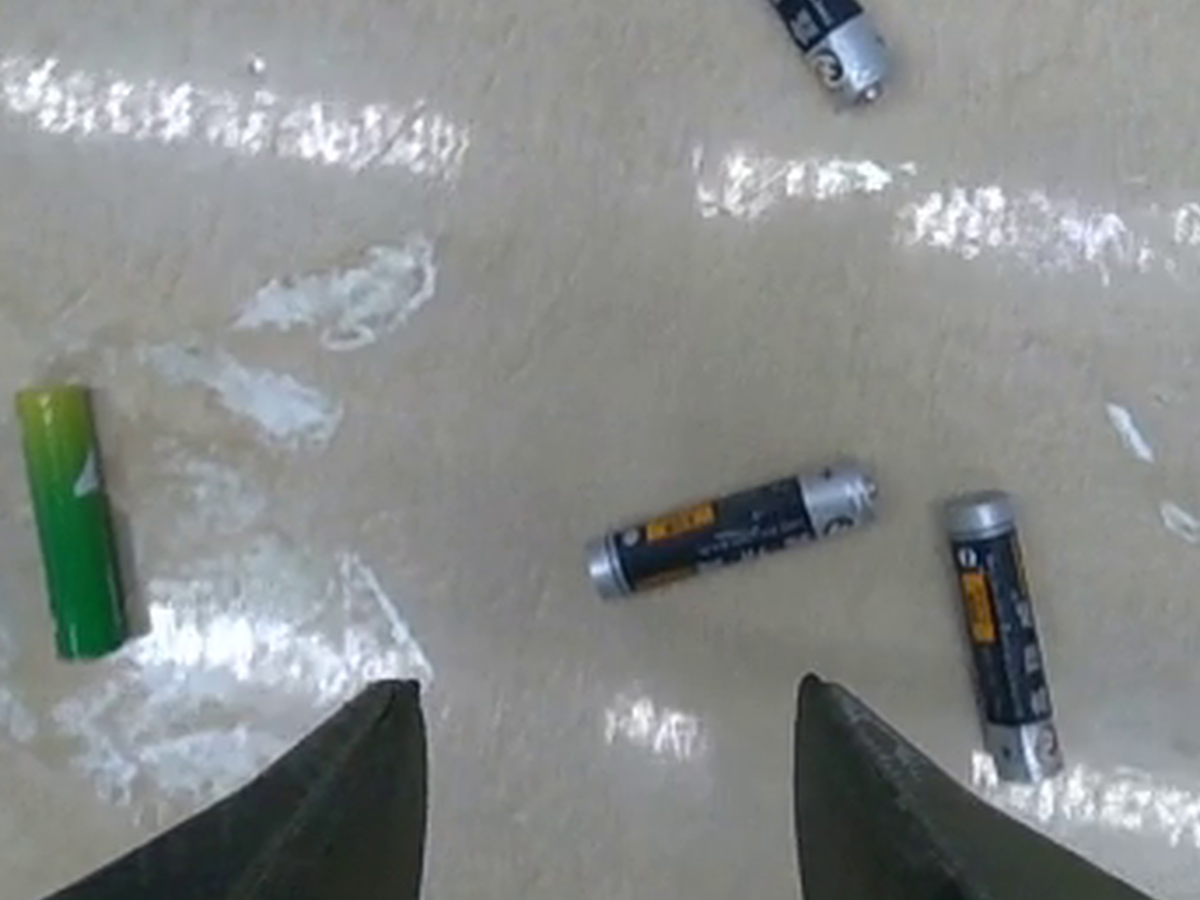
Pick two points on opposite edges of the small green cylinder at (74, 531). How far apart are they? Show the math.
Real size ~ 4.3 cm
Edge pixels: (49, 385), (96, 657)
Size in the image = sqrt((96 - 49)**2 + (657 - 385)**2) = 276 px
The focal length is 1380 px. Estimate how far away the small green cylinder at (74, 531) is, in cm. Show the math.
Depth = focal length * real size / size in the image = 1380 * 4.3 / 276 = 21.5 cm
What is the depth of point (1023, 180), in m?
0.194
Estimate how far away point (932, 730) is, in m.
0.210
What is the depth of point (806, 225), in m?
0.198
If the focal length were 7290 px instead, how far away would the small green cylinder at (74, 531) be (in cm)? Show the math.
Depth = focal length * real size / size in the image = 7290 * 4.3 / 276 = 113.6 cm
